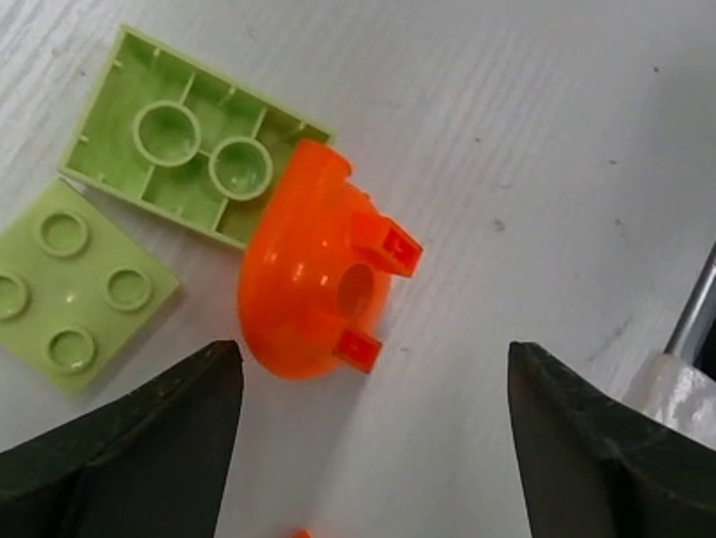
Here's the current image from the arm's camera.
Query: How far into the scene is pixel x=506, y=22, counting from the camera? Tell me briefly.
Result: 0.19 metres.
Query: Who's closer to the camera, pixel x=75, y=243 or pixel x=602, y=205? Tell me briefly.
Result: Looks like pixel x=75, y=243.
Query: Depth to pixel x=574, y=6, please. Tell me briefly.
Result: Approximately 0.20 metres.
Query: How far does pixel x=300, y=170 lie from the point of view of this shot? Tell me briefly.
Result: Roughly 0.15 metres.
